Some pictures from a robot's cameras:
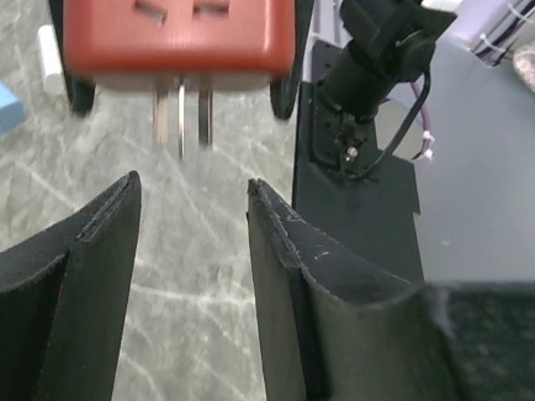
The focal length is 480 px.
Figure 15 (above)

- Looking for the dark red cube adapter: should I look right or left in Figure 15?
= left
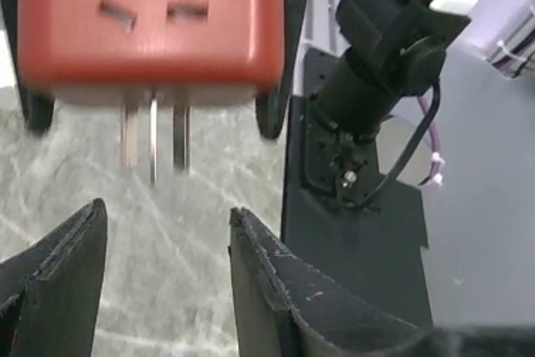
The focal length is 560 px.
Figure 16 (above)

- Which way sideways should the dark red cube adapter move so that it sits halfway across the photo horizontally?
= right
